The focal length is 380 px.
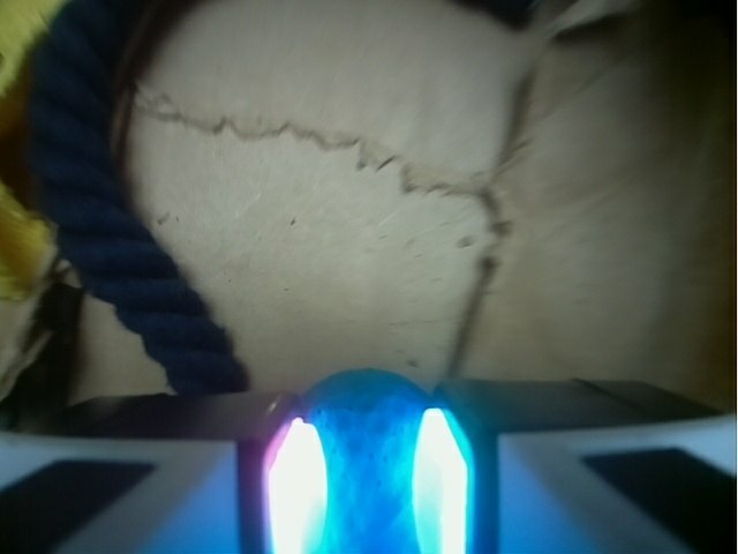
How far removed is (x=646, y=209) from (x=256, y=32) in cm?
11.8

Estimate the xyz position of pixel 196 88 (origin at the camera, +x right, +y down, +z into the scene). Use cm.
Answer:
(-4.1, -5.2, 10.0)

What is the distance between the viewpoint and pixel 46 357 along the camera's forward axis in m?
0.09

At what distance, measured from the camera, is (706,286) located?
9.5 centimetres

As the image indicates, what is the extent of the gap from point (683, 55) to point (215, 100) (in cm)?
13.0

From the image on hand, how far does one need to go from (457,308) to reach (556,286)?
28 mm

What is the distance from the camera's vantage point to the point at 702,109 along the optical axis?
0.09m

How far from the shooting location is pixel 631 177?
0.323 ft

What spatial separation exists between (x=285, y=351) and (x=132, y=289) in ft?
0.13

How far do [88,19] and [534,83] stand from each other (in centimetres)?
11.3

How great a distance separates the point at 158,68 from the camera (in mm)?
98

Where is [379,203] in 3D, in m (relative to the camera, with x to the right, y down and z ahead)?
(0.008, -0.022, 0.105)

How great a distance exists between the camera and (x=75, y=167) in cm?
8.7

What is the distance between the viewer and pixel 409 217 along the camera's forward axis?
0.10 meters

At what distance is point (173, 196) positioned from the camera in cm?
9.9

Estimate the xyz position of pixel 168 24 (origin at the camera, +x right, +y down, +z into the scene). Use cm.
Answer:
(-5.0, -7.1, 9.9)

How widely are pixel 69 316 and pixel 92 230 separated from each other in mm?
25

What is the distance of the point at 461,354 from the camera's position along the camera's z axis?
10.4cm
